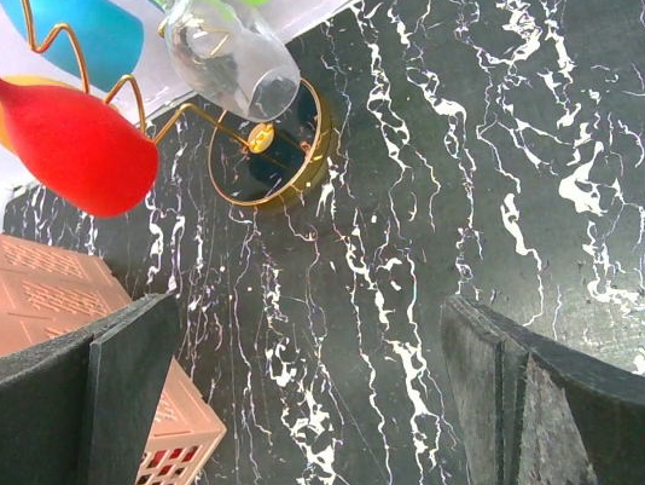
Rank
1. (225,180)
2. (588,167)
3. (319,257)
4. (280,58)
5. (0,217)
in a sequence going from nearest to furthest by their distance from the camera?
(280,58) < (588,167) < (319,257) < (225,180) < (0,217)

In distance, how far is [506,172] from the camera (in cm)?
39.0

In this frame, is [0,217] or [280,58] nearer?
[280,58]

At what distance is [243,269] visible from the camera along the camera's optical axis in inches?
20.32

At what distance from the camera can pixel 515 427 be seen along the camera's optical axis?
94 millimetres

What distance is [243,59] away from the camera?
31.6cm

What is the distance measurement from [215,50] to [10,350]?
0.296 metres

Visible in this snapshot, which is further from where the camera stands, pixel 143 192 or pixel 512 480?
pixel 143 192

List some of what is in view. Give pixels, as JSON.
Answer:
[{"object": "clear glass", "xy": [233, 59]}]

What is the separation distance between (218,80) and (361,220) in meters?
0.190

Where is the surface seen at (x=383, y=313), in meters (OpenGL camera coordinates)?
(0.054, -0.063, -0.417)

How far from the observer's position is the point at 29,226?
78.7 centimetres

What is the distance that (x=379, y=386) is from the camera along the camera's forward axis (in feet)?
1.317

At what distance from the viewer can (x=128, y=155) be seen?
1.172 feet

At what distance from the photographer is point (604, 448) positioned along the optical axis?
0.064 m

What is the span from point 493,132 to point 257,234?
0.847 ft

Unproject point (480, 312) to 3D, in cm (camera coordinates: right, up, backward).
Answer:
(4.1, -1.8, -12.2)

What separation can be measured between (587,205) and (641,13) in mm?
159
